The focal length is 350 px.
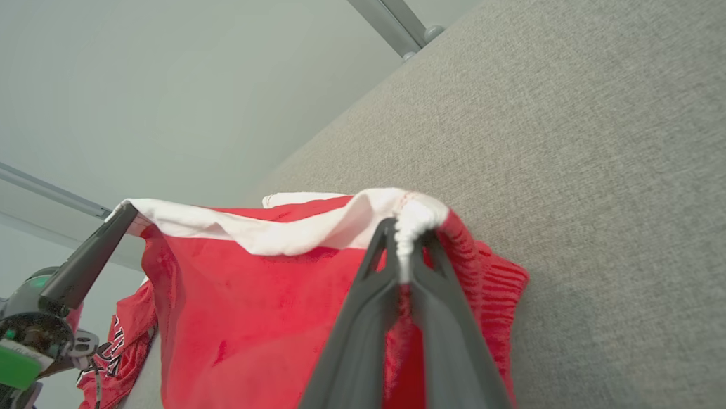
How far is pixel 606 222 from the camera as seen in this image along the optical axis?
125 mm

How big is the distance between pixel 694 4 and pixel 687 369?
154 mm

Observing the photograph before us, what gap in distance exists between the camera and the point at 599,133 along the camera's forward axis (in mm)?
142

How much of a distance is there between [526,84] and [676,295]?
0.428 ft

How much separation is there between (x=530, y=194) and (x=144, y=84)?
0.797m

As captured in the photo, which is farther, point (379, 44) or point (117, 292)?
point (117, 292)

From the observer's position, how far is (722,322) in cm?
9.0

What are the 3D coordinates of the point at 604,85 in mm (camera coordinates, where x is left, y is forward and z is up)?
(-113, 150, 56)

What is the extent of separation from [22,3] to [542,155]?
0.866 metres

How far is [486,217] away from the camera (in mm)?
166

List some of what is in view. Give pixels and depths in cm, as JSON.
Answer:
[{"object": "garment", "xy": [258, 314], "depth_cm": 20.7}]

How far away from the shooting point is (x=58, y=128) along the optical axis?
0.815 meters

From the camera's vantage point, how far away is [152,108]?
76.1 centimetres

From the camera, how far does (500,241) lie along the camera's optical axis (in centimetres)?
15.4

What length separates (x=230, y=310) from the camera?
0.721ft

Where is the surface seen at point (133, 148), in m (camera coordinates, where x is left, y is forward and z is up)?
(0.540, 0.852, 0.131)

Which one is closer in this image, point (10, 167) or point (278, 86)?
point (278, 86)

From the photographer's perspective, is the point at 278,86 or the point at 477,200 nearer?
the point at 477,200
